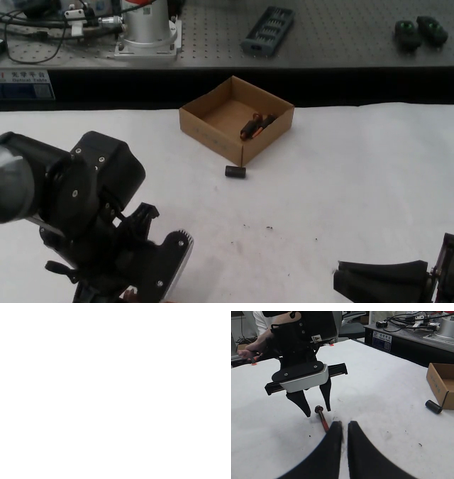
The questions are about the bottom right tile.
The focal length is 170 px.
| grip width for the sleeve at <434, 406> | 2.1 centimeters. |
| camera-to-box at <440, 389> distance | 41.3 centimeters. |
